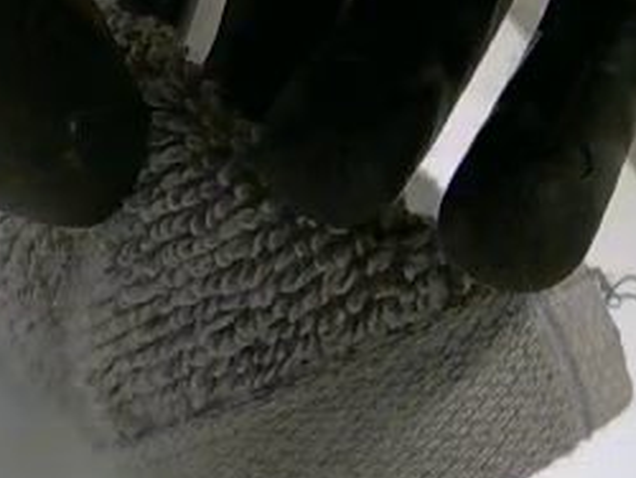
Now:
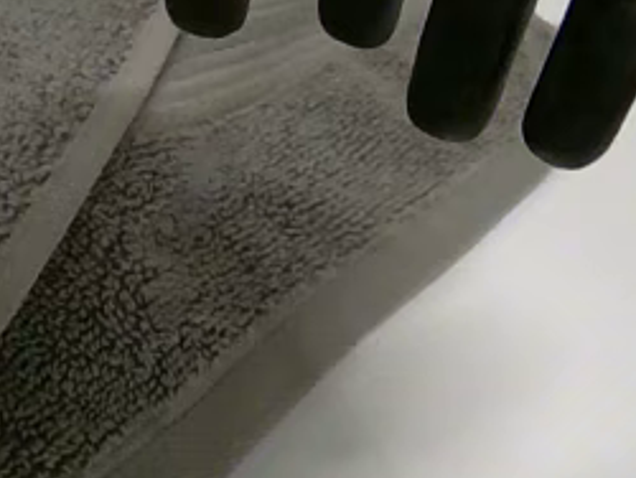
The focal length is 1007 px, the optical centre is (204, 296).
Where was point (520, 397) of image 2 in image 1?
out of view
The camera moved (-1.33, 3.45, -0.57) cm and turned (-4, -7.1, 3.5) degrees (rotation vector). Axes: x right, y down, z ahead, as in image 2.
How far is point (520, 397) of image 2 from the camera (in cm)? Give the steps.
In image 1: out of view, so can't triangulate
Depth by eye ≈ 24.8 cm
